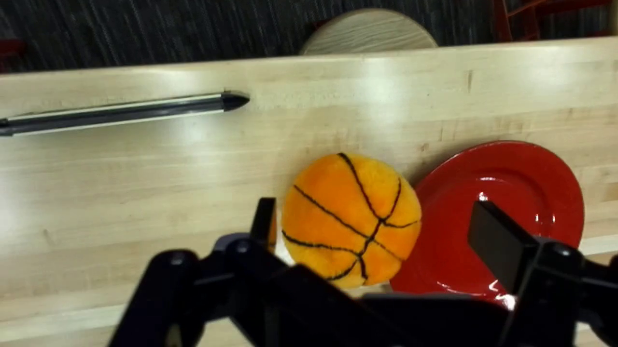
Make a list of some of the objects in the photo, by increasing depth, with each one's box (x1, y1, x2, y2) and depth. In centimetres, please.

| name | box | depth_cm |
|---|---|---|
| orange plush basketball | [282, 153, 421, 288] | 31.2 |
| black pen | [0, 92, 250, 136] | 32.7 |
| red plate | [391, 141, 584, 307] | 43.7 |
| round wooden stool | [300, 9, 438, 55] | 70.5 |

